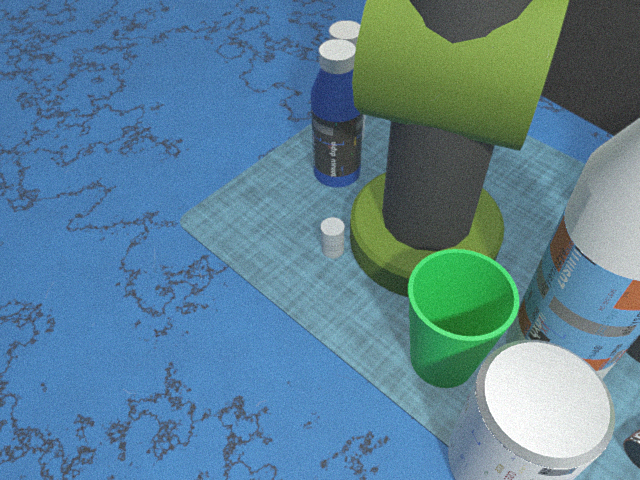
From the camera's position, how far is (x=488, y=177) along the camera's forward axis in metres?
0.571

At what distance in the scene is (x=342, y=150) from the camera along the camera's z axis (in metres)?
0.528

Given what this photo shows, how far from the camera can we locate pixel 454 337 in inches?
14.00

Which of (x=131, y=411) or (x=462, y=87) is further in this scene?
(x=131, y=411)

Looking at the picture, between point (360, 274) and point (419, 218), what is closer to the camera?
point (419, 218)

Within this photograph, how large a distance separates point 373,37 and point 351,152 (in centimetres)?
20.2

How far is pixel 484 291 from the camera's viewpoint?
40.9 centimetres

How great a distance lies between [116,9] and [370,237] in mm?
544

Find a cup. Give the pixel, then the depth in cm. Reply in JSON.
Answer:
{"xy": [457, 308], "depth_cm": 43.7}

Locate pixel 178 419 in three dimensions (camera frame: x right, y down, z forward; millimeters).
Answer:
(-105, 133, 426)

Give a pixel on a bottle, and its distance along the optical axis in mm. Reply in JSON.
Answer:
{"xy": [336, 117], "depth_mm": 498}

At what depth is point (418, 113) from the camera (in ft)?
1.176

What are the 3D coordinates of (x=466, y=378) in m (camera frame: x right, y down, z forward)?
(0.108, 0.103, 0.425)

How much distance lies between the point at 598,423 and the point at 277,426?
0.217 meters

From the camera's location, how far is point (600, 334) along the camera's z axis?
14.08 inches

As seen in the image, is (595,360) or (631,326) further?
(595,360)

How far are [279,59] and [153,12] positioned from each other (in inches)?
8.29

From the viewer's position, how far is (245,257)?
51.5cm

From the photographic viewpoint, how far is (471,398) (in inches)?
13.10
